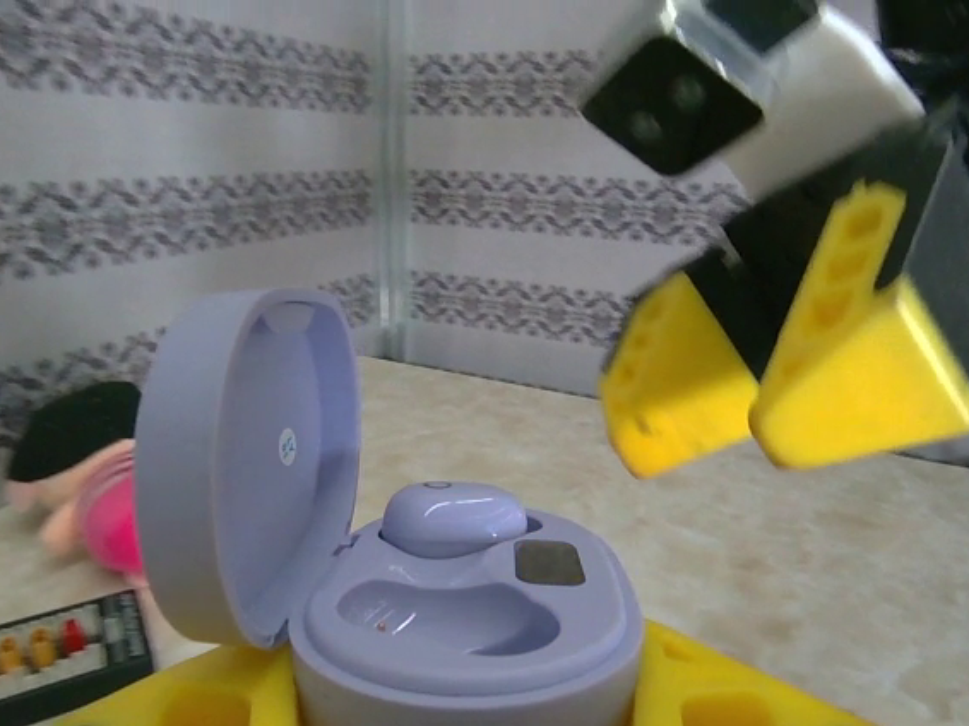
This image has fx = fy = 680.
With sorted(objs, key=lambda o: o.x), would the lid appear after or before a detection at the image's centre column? before
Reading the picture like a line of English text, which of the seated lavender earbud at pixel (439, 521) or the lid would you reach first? the lid
